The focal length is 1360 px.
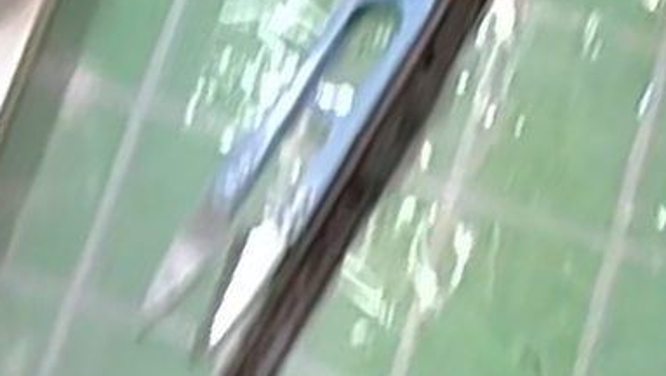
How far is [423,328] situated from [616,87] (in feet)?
0.234

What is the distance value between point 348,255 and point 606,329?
61 mm

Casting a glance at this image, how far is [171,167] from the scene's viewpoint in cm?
32.2

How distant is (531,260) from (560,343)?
20 mm

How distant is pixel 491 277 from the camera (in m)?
0.309

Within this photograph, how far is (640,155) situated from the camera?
0.310m

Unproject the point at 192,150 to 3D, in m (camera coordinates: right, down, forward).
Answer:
(-0.033, -0.009, 0.322)

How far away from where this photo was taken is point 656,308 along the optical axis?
30.4 centimetres

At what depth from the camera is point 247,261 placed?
0.315m

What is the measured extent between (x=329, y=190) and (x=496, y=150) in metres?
0.040

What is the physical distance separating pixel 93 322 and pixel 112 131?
0.149ft

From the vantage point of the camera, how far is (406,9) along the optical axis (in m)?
0.317

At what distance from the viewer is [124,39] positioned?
33.3 centimetres

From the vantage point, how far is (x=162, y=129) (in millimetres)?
324

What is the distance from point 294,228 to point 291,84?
35mm

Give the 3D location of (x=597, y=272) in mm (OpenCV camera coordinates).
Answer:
(60, 19, 307)

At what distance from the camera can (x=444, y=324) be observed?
0.308m

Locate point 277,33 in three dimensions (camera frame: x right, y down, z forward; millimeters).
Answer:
(-13, -37, 326)
